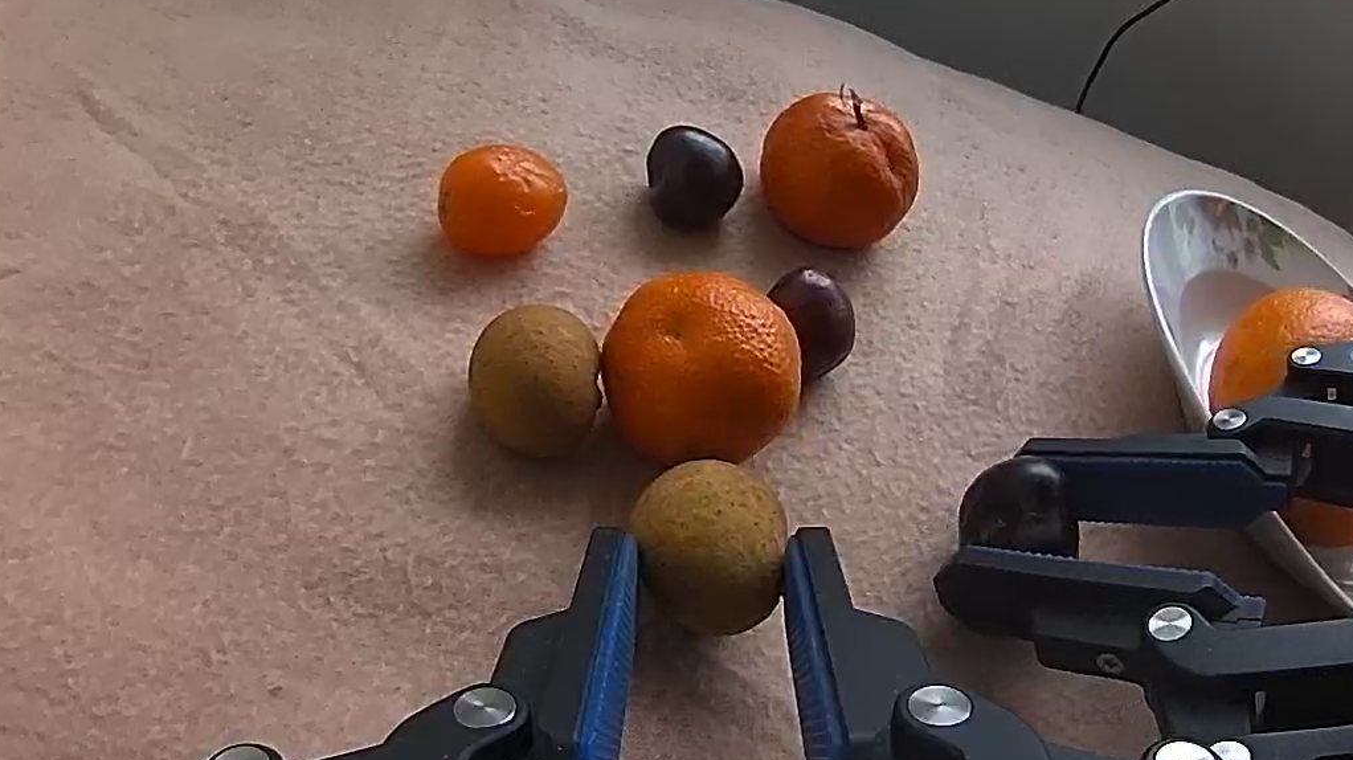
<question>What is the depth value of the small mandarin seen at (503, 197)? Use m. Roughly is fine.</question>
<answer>0.16 metres.</answer>
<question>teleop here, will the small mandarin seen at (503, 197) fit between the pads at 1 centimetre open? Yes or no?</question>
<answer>No.</answer>
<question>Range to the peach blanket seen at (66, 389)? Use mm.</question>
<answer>119 millimetres.</answer>
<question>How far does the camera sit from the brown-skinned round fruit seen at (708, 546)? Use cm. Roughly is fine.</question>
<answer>12 centimetres.</answer>
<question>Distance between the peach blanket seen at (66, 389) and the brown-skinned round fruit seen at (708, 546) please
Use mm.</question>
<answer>124 millimetres.</answer>
